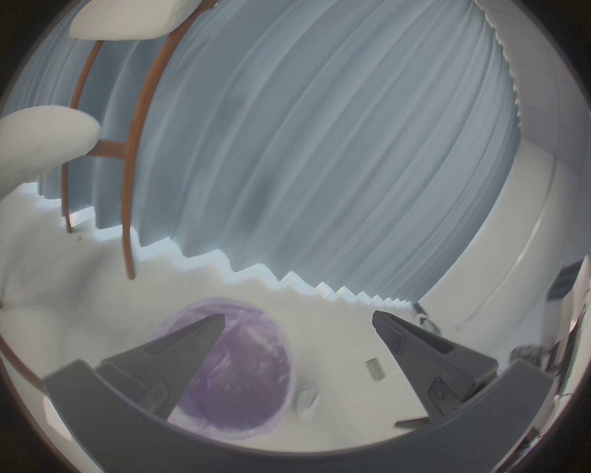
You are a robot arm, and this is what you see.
### I'd like to know which is nearer the camera: point 206,250 or point 340,327. Reply in plain English.
In the comparison between point 206,250 and point 340,327, the closer to the camera is point 206,250.

### Of point 250,330 and point 357,140, which lies nearer to the camera? Reply in plain English.
Between point 250,330 and point 357,140, the one closer to the camera is point 250,330.

### Could you figure out which of point 225,366 and point 217,176 is farther away? Reply in plain English.
Of point 225,366 and point 217,176, the one farther from the camera is point 217,176.

### Depth estimate for point 357,124, please. No need to be exact. Reply in plain English.
Point 357,124 is at a depth of 0.45 m.

### How far is point 250,330 to point 225,366? No need to be exact. Reply in plain English.
The estimated distance from point 225,366 to point 250,330 is 0.08 m.

### Roughly how far is point 357,124 from point 217,176 in the actual scene? No need to be exact. Reply in plain English.
The straight-line distance between point 357,124 and point 217,176 is 0.48 m.

